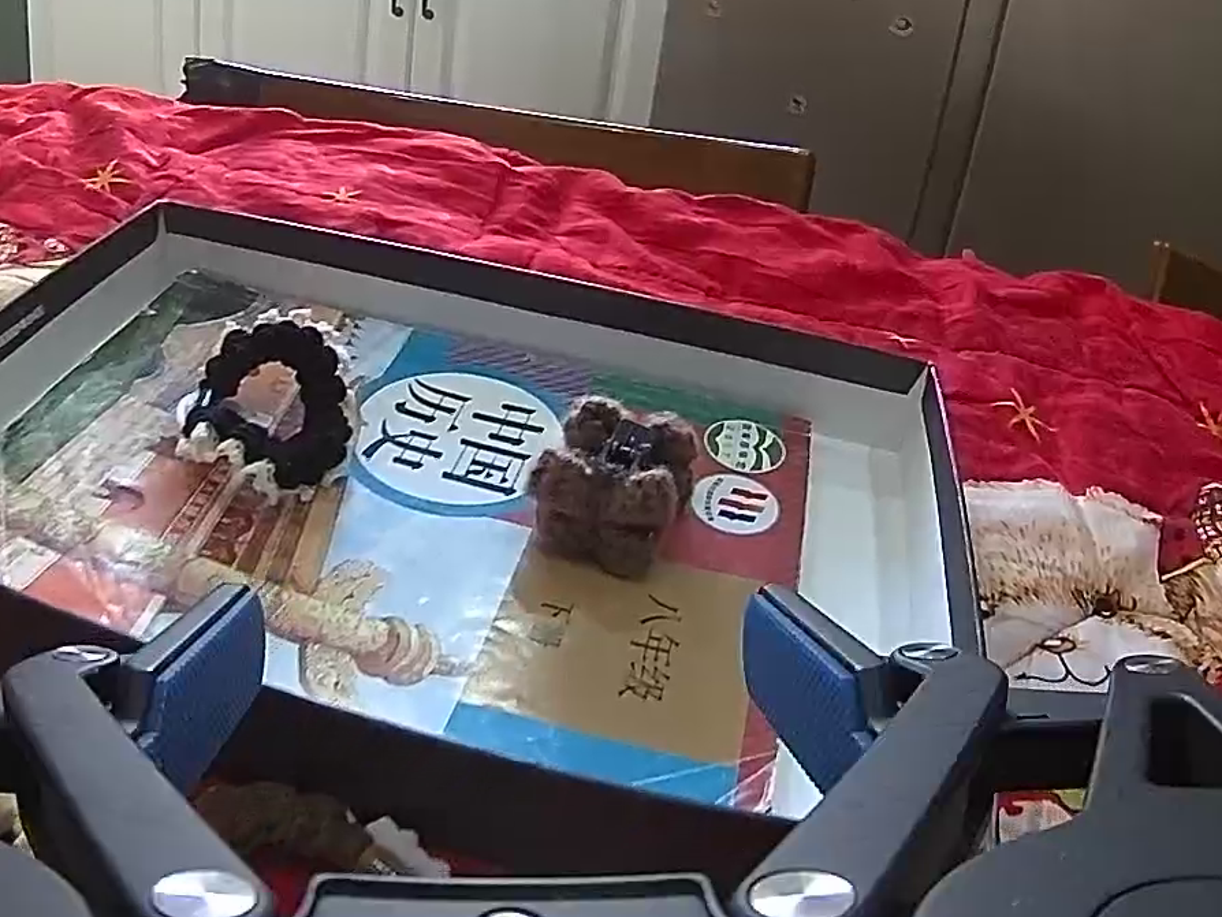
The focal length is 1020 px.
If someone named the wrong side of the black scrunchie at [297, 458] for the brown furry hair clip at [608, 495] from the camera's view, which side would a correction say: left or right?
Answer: Right.
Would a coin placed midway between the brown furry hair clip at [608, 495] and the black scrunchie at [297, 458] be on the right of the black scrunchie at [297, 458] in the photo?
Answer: Yes.
